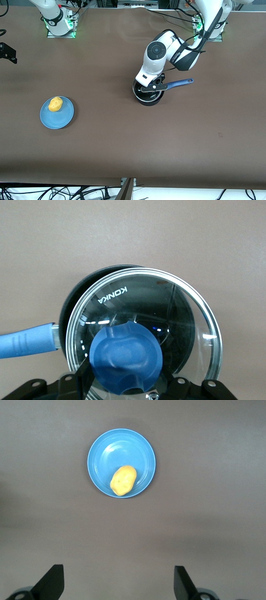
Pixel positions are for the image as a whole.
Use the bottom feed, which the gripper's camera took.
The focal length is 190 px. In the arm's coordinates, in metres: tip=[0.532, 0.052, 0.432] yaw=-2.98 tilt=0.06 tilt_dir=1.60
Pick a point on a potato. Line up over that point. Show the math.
Potato: at (122, 480)
Where the gripper would land: (129, 497)
Gap right in the image ≈ -0.017 m
Gap up in the image ≈ 0.053 m
Image right, in the arm's axes = (cos(yaw), sin(yaw)) = (cos(-2.98), sin(-2.98)) = (-0.987, -0.161)
Image up, in the arm's axes = (-sin(yaw), cos(yaw)) = (0.161, -0.987)
Move = gap right · image right + gap up · image up = -0.017 · (-0.987, -0.161) + 0.053 · (0.161, -0.987) = (0.025, -0.050) m
Target = tip + move = (0.532, 0.052) + (0.025, -0.050) = (0.557, 0.002) m
Distance to move = √(0.025² + (-0.050)²) = 0.056 m
Already lined up (within 0.02 m)? 0.056 ≥ 0.02, so no
